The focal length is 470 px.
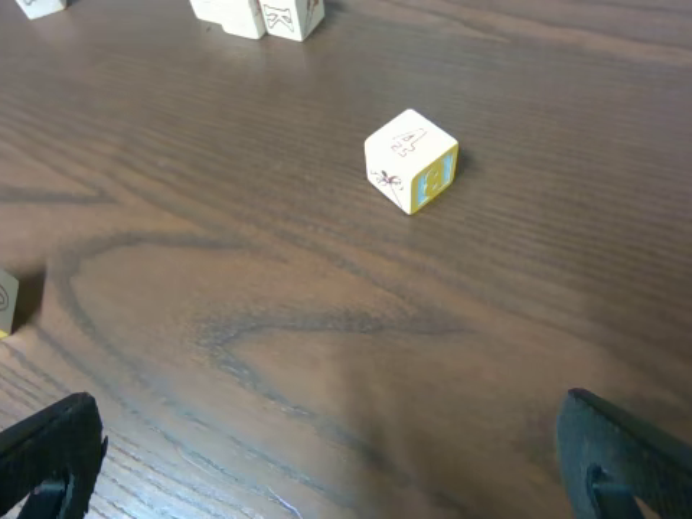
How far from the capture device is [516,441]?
176 mm

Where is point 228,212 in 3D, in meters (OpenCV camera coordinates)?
(-0.061, -0.024, 0.239)

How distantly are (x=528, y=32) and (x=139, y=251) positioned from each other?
0.834ft

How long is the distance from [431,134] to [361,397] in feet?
0.39

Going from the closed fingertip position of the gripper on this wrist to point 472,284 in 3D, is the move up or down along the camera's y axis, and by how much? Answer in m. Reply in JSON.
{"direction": "up", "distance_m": 0.023}

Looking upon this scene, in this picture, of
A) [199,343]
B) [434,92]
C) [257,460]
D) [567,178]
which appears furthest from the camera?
[434,92]

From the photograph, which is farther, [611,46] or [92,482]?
[611,46]

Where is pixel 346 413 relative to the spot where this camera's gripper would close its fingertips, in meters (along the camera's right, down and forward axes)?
(0.005, 0.027, 0.091)

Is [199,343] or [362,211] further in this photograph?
[362,211]

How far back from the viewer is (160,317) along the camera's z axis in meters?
0.21

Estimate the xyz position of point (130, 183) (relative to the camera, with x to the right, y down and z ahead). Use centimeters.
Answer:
(-12.2, -4.3, 25.6)

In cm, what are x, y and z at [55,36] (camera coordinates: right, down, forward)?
(-21.7, -16.7, 33.5)

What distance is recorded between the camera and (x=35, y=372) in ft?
0.68

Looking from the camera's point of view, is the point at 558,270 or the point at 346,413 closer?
the point at 346,413

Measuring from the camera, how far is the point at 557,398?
182 millimetres

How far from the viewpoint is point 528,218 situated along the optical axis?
0.722 feet

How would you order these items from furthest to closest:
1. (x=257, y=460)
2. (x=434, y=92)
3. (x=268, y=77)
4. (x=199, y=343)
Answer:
(x=268, y=77), (x=434, y=92), (x=199, y=343), (x=257, y=460)

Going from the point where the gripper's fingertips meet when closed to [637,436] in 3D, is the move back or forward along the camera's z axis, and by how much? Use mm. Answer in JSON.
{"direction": "back", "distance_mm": 19}

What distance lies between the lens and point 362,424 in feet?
0.60

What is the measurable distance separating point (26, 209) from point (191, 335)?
13.6 cm

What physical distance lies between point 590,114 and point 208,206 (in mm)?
203

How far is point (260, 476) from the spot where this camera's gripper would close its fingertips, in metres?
0.10

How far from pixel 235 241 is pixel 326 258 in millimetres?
47

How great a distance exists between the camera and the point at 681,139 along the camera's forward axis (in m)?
0.23

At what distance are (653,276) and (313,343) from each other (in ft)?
0.48

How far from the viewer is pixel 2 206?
0.848 ft

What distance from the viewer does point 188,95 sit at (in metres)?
0.29
